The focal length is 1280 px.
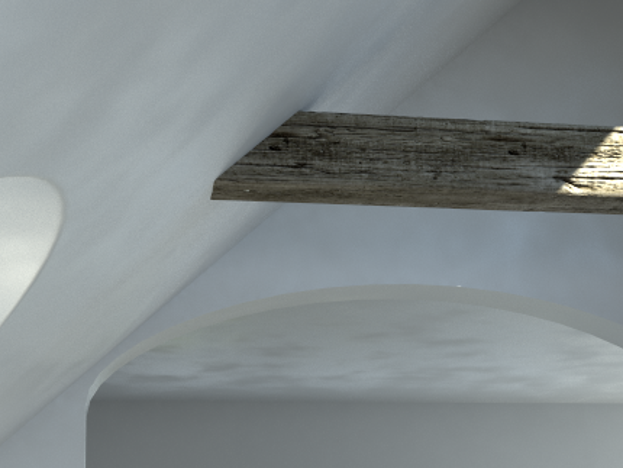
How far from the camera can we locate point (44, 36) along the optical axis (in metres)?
2.08

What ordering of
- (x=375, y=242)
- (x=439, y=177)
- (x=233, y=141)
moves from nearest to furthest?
(x=233, y=141), (x=439, y=177), (x=375, y=242)

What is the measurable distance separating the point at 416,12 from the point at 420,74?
1.06m

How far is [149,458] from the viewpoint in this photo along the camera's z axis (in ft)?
32.5

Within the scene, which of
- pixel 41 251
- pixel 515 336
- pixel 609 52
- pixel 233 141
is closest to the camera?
pixel 41 251

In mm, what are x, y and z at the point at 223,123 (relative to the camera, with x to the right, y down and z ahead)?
(-225, -282, 3393)

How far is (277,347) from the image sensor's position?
805 cm

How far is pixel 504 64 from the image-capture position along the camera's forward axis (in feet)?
18.1

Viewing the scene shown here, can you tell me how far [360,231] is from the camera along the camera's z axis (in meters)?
5.21

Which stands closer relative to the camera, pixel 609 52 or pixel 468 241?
pixel 468 241

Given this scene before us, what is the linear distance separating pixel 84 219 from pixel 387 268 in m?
2.24

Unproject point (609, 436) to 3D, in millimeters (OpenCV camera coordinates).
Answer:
(2484, 1686, 10501)

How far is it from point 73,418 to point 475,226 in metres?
1.79

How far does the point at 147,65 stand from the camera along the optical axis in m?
2.56

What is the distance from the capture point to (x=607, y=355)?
852cm

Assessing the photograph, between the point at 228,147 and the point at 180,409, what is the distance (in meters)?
6.65

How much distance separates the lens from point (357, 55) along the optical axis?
3957mm

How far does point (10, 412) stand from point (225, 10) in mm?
2200

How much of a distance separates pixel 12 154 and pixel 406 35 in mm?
2136

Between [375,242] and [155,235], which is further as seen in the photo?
[375,242]

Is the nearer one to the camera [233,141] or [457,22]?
[233,141]

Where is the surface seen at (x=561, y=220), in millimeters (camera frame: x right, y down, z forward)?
(1046, -55, 5355)

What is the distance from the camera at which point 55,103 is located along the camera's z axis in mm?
2352
